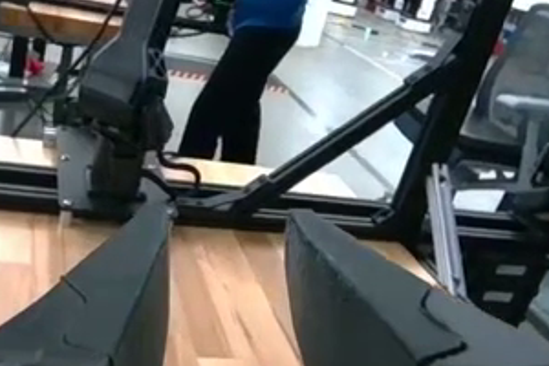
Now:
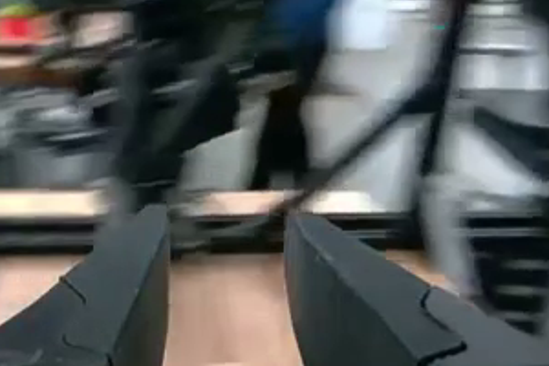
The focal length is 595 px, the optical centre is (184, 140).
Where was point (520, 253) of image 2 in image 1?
[502, 257]
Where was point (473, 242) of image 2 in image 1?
[458, 241]
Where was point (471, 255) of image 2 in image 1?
[457, 253]
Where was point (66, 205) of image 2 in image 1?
[10, 152]
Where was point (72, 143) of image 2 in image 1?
out of view
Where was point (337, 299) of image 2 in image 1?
on the gripper
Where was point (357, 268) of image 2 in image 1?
on the gripper
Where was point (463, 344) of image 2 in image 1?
on the gripper
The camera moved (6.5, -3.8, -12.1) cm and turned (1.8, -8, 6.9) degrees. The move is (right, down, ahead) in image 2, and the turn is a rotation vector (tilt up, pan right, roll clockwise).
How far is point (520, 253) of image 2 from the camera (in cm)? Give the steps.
In image 1: (502, 257)
Lens distortion: small
Without the rotation = (502, 257) rotated by (-1.8, 8, -6.9) degrees = (635, 240)
Disparity in x = 635 - 520 = 115 px
Pixels from centre = 635 - 184 = 451 px
Depth = (focal length * move right - pixels from centre * move ahead) / disparity = (595 * 6.5 - 451 * (-12.1)) / 115 = (3867.5 - (-5457.1)) / 115 = 9324.6 / 115 = 81.1 cm
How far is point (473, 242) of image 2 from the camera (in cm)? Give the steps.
In image 1: (458, 241)
Lens distortion: small
Without the rotation = (458, 241) rotated by (-1.8, 8, -6.9) degrees = (581, 227)
Disparity in x = 581 - 473 = 108 px
Pixels from centre = 581 - 184 = 397 px
Depth = (focal length * move right - pixels from centre * move ahead) / disparity = (595 * 6.5 - 397 * (-12.1)) / 108 = (3867.5 - (-4803.7)) / 108 = 8671.2 / 108 = 80.3 cm
